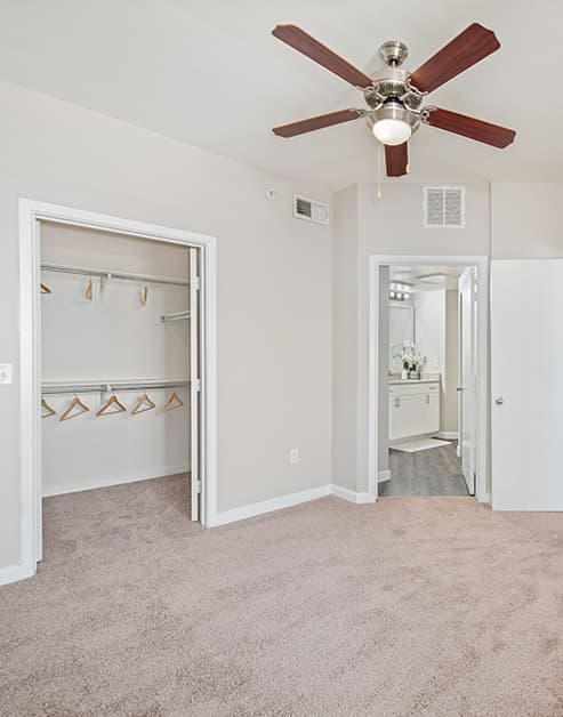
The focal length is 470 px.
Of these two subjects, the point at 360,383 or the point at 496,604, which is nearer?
the point at 496,604

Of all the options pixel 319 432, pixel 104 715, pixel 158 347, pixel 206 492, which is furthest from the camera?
pixel 158 347

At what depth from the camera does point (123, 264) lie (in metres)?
4.56

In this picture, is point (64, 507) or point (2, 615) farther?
point (64, 507)

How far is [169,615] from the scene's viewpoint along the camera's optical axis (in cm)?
226

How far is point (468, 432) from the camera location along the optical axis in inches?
176

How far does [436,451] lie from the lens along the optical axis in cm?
612

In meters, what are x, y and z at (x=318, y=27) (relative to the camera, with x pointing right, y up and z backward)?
(0.16, 1.44, -2.02)

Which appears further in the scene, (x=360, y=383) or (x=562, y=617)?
(x=360, y=383)

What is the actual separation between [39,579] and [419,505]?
2839 mm

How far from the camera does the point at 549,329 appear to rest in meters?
3.76

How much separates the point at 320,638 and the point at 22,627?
4.51ft

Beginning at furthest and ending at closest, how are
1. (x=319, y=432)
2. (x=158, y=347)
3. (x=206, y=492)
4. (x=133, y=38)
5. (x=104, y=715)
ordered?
(x=158, y=347)
(x=319, y=432)
(x=206, y=492)
(x=133, y=38)
(x=104, y=715)

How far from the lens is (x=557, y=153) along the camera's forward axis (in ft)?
10.8

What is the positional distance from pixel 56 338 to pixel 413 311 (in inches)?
219

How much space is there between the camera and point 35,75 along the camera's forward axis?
2.43 m

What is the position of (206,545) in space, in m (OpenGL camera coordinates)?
(-0.50, -1.23, -3.07)

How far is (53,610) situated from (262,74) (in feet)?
9.44

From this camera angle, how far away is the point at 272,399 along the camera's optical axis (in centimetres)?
375

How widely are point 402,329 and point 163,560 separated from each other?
18.9ft

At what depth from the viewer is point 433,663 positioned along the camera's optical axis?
1.89 metres

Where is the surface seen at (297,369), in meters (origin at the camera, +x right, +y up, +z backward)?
(0.13, -0.09, -3.92)

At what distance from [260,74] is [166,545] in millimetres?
2847
